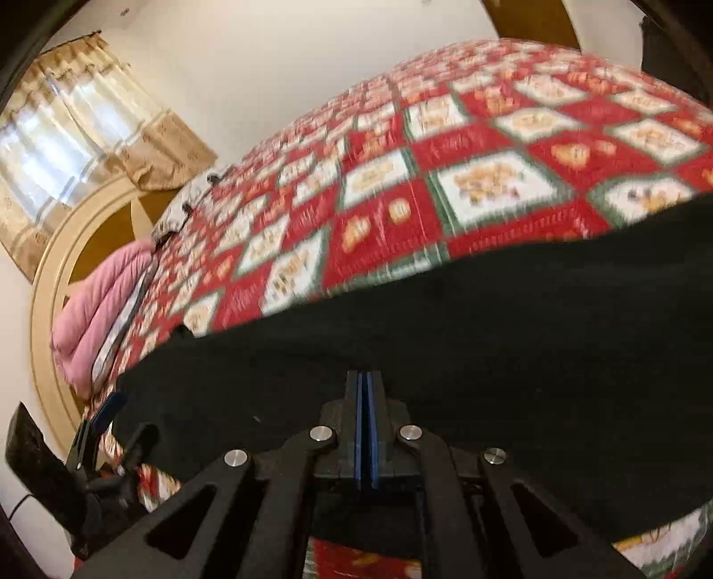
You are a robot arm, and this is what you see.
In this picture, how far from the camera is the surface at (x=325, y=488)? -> 64 millimetres
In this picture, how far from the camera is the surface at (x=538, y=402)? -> 85 millimetres
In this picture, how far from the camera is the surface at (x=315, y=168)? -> 414 millimetres
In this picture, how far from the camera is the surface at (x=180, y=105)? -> 1320 millimetres
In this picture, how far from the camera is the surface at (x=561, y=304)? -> 99 millimetres
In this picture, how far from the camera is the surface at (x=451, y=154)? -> 220 millimetres
